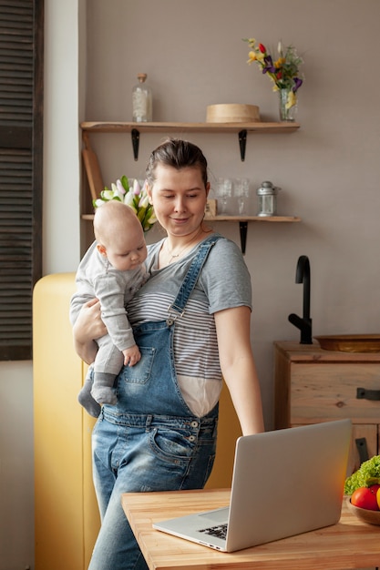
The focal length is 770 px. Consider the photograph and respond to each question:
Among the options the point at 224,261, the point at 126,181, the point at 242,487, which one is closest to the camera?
the point at 242,487

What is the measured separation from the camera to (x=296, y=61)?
354 cm

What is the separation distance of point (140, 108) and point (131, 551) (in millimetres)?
2336

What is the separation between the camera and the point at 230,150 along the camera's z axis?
12.2 feet

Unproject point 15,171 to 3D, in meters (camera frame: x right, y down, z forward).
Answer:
(-0.77, -0.50, 3.36)

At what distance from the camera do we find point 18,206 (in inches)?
133

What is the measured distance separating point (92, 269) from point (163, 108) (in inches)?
74.3

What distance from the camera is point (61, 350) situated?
2969mm

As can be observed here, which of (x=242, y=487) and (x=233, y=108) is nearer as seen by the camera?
(x=242, y=487)

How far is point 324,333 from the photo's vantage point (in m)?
3.79

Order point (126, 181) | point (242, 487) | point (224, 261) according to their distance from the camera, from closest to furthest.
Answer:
point (242, 487) < point (224, 261) < point (126, 181)

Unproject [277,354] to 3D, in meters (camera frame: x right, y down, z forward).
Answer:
(0.41, 0.33, 3.63)

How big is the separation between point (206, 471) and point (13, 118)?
2106 millimetres

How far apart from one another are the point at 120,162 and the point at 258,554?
2619mm

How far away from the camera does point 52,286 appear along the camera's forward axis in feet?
10.1

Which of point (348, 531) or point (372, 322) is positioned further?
point (372, 322)

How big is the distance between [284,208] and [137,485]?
7.39 ft

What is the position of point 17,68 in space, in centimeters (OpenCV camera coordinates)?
(-75, -94, 334)

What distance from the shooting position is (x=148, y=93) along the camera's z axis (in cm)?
357

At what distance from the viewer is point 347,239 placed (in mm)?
3785

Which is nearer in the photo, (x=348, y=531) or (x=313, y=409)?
(x=348, y=531)

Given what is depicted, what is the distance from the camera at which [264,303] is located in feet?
12.3

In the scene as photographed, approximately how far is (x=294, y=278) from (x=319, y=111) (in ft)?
2.69
